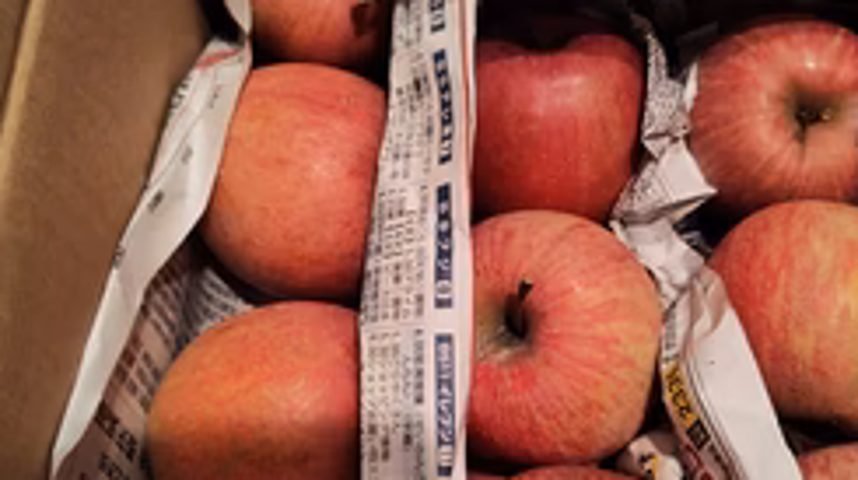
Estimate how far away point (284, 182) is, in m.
0.321
